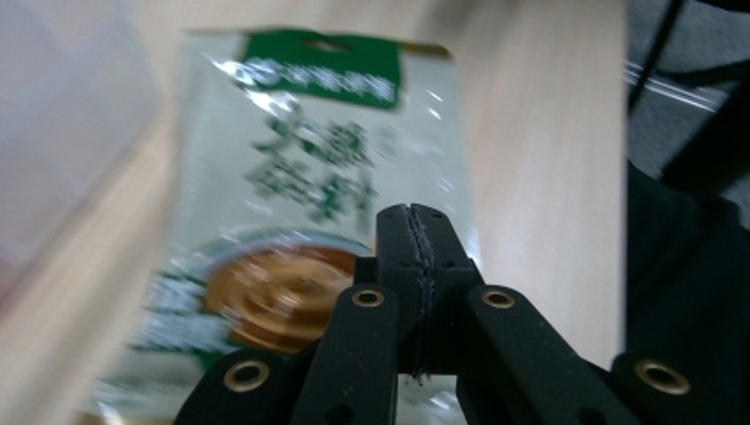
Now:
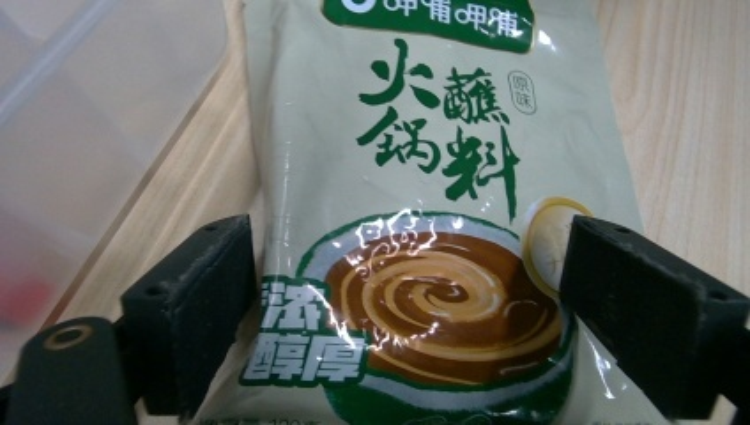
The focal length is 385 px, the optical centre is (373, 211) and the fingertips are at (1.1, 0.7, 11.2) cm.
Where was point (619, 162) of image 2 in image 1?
[462, 193]
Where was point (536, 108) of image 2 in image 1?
[396, 153]
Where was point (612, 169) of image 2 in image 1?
[454, 198]
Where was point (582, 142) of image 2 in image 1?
[431, 178]
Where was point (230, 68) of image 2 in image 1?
[160, 123]
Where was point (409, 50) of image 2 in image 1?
[300, 111]
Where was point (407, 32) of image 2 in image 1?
[300, 98]
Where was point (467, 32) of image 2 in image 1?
[350, 98]
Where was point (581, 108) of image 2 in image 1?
[435, 153]
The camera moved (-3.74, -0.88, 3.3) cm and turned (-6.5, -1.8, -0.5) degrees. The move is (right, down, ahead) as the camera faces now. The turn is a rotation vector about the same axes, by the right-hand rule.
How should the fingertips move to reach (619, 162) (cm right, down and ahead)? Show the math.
Same point in image 1: (462, 193)
Lens distortion: small
With the camera's turn undone = (462, 193) rotated by (6.5, 1.8, 0.5) degrees = (476, 149)
Parallax in x = 476 − 619 = -143 px
Pixels from centre = 476 − 373 = 103 px
Depth = (focal length × move right − pixels from centre × move ahead) ÷ parallax = (385 × (-3.74) − 103 × 3.3) ÷ (-143) = (-1439.9 − 339.9) ÷ (-143) = -1779.8 ÷ (-143) = 12.4 cm
Right of the camera = (x − centre x) × depth ÷ focal length = (619 − 373) × 12.4 ÷ 385 = 7.9 cm
Down from the camera = (y − centre y) × depth ÷ focal length = (162 − 211) × 12.4 ÷ 385 = -1.6 cm
From the fingertips = (right, down, depth) − fingertips = (7.9, -1.6, 12.4) − (1.1, 0.7, 11.2) = (6.8, -2.3, 1.2) cm
If I closed now, would that point be between the fingertips? no
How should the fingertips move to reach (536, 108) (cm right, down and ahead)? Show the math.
Same point in image 1: (396, 153)
Lens distortion: small
With the camera's turn undone = (396, 153) rotated by (6.5, 1.8, 0.5) degrees = (410, 107)
Parallax in x = 410 − 536 = -126 px
Pixels from centre = 410 − 373 = 37 px
Depth = (focal length × move right − pixels from centre × move ahead) ÷ parallax = (385 × (-3.74) − 37 × 3.3) ÷ (-126) = (-1439.9 − 122.1) ÷ (-126) = -1562 ÷ (-126) = 12.4 cm
Right of the camera = (x − centre x) × depth ÷ focal length = (536 − 373) × 12.4 ÷ 385 = 5.2 cm
Down from the camera = (y − centre y) × depth ÷ focal length = (108 − 211) × 12.4 ÷ 385 = -3.3 cm
From the fingertips = (right, down, depth) − fingertips = (5.2, -3.3, 12.4) − (1.1, 0.7, 11.2) = (4.1, -4.0, 1.2) cm
If I closed now, would that point be between the fingertips? no
